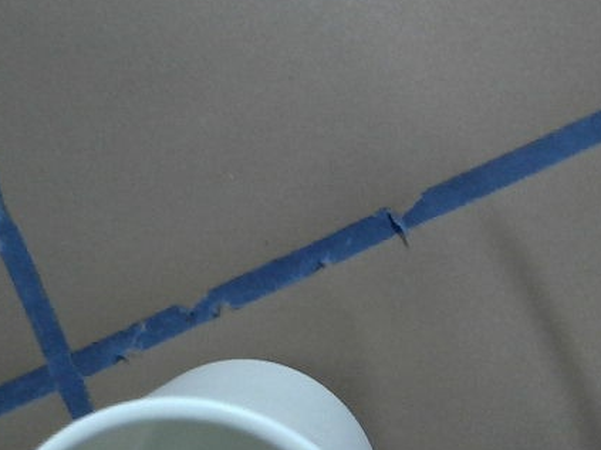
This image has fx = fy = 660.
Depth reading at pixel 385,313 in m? About 0.217 m.
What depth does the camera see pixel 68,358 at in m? About 0.225 m.
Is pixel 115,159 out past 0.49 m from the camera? No.
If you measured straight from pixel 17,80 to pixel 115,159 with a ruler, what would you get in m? About 0.047 m.
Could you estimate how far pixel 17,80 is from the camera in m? About 0.232 m.
